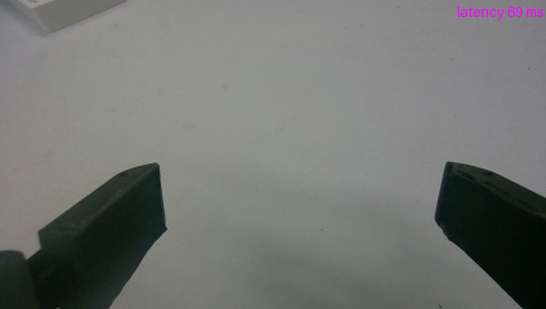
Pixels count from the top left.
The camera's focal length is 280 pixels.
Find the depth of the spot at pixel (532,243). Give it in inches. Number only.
2.4
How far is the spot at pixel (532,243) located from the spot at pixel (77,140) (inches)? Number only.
8.7
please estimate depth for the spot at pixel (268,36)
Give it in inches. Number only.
9.8
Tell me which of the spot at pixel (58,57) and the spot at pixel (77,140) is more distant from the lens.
spot at pixel (58,57)
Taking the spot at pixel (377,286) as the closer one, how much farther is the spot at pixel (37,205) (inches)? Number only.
1.3
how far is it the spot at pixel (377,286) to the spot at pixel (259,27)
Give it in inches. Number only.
9.1
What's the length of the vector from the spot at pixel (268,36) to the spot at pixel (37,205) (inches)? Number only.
8.1
